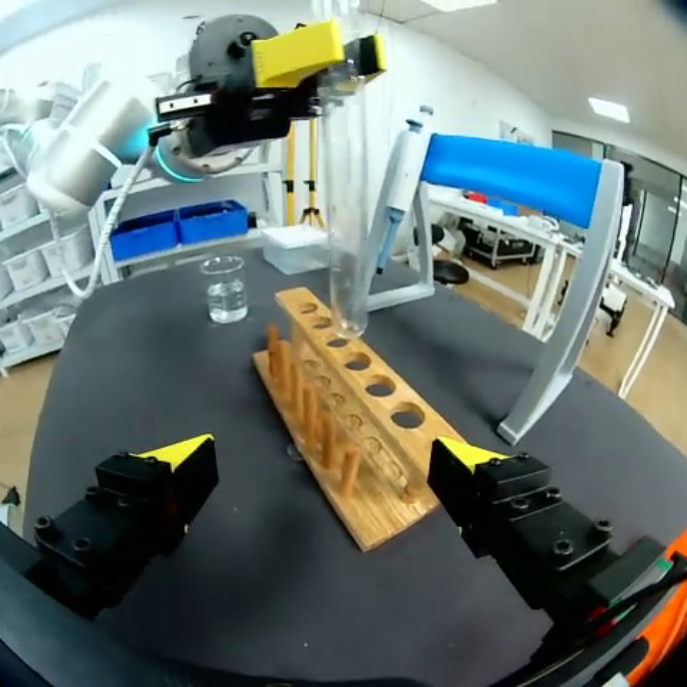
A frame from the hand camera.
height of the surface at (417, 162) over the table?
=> 22.4 cm
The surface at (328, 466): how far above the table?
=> 1.8 cm
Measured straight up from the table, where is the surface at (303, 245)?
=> 5.6 cm
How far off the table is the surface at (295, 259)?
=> 2.8 cm
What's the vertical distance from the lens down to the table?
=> 22.3 cm
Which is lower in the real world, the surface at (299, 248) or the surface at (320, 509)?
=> The surface at (320, 509)
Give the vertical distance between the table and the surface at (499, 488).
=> 14.5 cm
